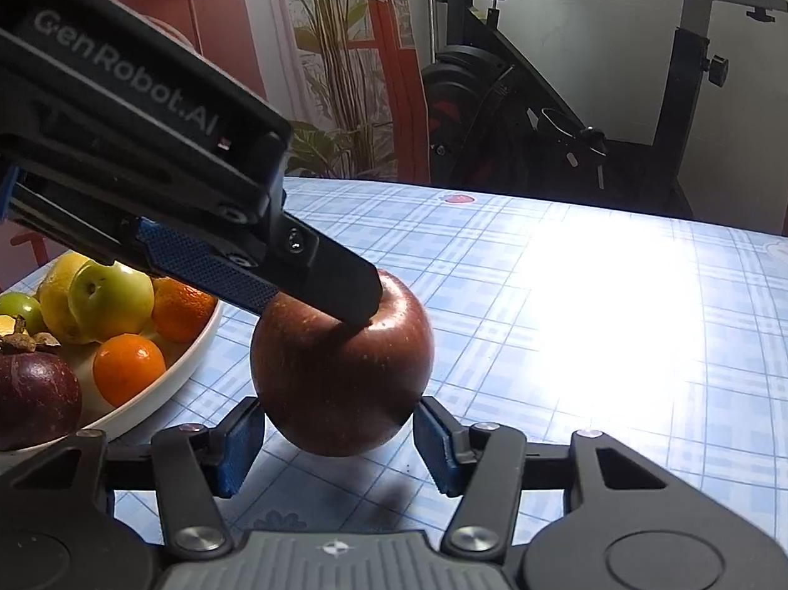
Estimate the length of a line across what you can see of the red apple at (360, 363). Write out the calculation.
Physical size ~ 5.2 cm
Opposite edges: (255, 387), (434, 348)
Apparent size = sqrt((434 - 255)**2 + (387 - 348)**2) = 183 px
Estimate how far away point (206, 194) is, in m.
0.073
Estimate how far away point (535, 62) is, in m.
1.100
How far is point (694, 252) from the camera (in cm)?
24.1
